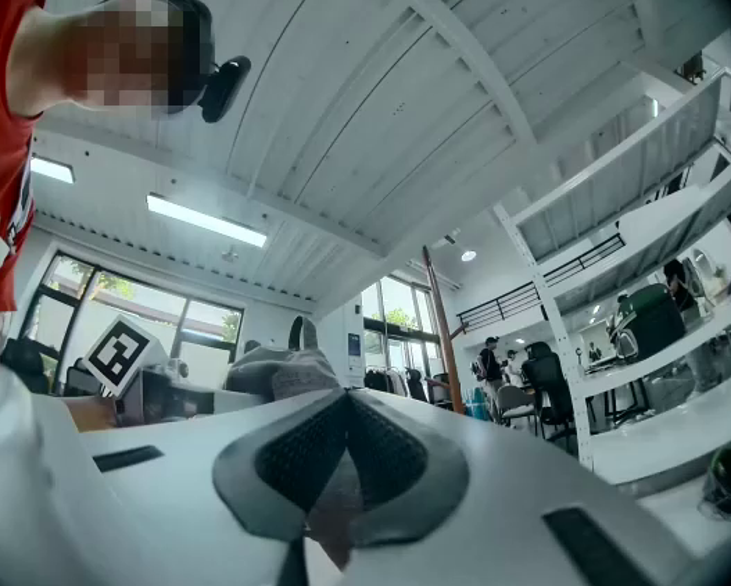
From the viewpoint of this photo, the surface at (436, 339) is 5.77 meters away.
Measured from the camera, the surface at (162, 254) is 2.27 meters away.
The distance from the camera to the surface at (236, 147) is 1.32 meters.
